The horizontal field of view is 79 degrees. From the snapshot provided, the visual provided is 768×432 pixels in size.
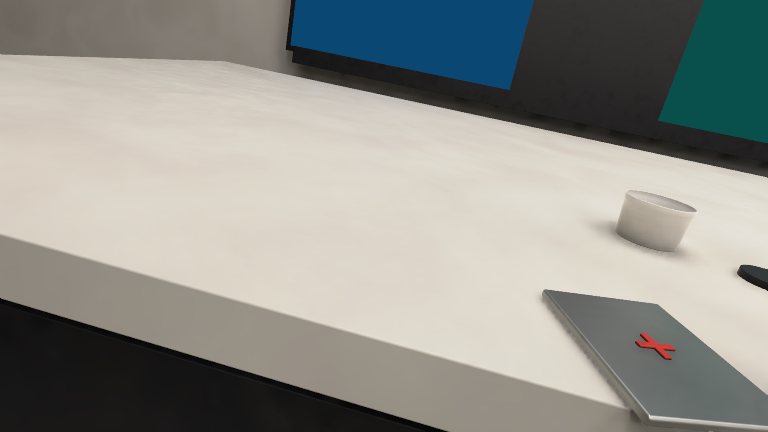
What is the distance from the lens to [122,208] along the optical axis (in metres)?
0.44

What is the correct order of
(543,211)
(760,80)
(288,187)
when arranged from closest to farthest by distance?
(288,187) < (543,211) < (760,80)

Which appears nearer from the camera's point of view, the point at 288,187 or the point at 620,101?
the point at 288,187

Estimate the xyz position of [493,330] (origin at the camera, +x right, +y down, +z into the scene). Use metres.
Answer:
(0.085, 0.088, 0.360)

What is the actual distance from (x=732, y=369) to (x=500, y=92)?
2.30m

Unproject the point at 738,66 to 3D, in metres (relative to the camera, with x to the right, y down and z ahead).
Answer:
(1.713, -0.722, 2.253)

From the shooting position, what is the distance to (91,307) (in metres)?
0.36

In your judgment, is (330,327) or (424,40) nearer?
(330,327)

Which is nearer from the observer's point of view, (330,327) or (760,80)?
(330,327)

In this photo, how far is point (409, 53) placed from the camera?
2519mm

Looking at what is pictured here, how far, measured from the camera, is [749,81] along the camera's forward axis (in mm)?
2262

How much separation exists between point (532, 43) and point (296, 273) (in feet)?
7.76

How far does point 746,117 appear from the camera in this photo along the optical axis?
2310mm

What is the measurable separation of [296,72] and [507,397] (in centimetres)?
273.6

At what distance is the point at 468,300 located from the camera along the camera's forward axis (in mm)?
398

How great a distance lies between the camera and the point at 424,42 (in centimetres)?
248.8

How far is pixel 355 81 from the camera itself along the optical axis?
2746mm

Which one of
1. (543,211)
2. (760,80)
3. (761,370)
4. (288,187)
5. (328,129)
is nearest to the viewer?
(761,370)

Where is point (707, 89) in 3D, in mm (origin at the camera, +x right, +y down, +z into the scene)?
(1600, -626, 2306)

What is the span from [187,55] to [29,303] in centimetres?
289.2

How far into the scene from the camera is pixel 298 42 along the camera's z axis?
8.571 feet

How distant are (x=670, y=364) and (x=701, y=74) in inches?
98.41

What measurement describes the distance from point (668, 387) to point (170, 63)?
174.9 centimetres
